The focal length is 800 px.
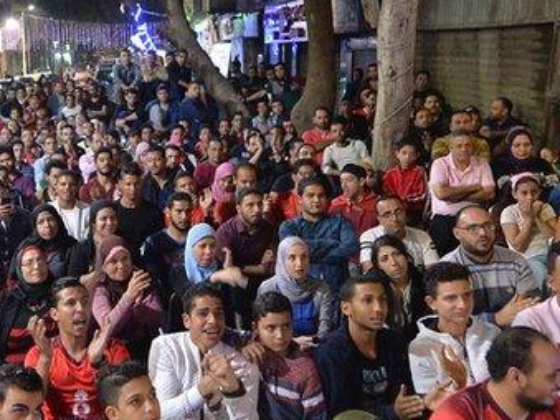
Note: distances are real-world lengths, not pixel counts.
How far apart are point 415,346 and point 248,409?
1.12 meters

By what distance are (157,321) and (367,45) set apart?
14778mm

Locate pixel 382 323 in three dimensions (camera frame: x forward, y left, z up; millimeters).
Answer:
(4780, -550, -648)

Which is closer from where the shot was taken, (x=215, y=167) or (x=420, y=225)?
(x=420, y=225)

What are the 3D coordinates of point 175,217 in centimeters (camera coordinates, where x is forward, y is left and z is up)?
(726, 95, -7)

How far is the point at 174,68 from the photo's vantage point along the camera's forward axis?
22457 mm

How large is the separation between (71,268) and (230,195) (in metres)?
2.08

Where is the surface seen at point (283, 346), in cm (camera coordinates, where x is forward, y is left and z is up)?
(465, 0, -78)

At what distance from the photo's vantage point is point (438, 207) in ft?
24.2

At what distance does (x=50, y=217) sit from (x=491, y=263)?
3409 millimetres

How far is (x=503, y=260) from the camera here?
5.91m

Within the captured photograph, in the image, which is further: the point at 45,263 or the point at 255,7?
the point at 255,7

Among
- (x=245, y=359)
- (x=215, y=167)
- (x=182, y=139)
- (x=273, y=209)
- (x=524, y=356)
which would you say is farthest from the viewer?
(x=182, y=139)

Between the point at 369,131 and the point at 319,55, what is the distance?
138 cm

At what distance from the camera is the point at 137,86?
19.3 metres

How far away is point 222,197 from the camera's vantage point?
804 cm

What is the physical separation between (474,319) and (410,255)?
1.42 metres

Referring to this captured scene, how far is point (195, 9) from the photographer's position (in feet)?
143

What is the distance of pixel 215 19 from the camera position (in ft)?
113

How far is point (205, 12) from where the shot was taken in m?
38.6

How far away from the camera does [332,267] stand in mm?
6460

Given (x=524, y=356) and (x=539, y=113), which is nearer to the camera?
(x=524, y=356)

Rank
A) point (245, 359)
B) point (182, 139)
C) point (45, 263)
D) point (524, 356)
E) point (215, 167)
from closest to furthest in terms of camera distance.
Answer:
point (524, 356), point (245, 359), point (45, 263), point (215, 167), point (182, 139)
